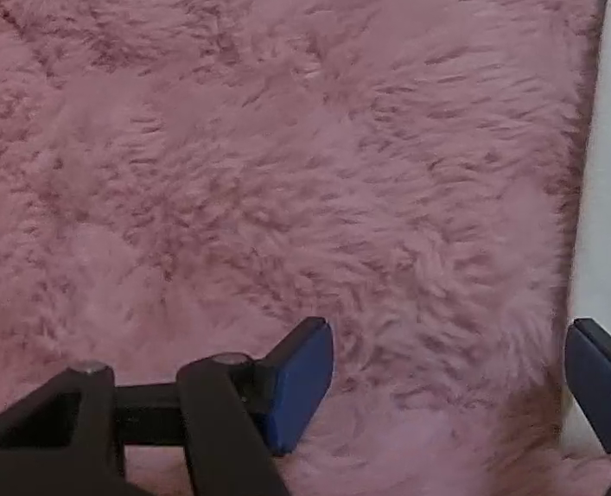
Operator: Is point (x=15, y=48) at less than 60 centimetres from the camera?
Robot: yes
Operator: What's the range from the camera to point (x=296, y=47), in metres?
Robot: Depth: 0.236 metres.
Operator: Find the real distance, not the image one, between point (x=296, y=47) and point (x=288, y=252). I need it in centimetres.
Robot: Looks like 8.7 centimetres.
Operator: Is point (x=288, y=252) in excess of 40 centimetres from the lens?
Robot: no
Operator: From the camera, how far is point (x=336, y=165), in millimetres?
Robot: About 207 millimetres from the camera.
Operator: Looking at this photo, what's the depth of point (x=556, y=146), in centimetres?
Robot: The camera is 19.4 centimetres from point (x=556, y=146).
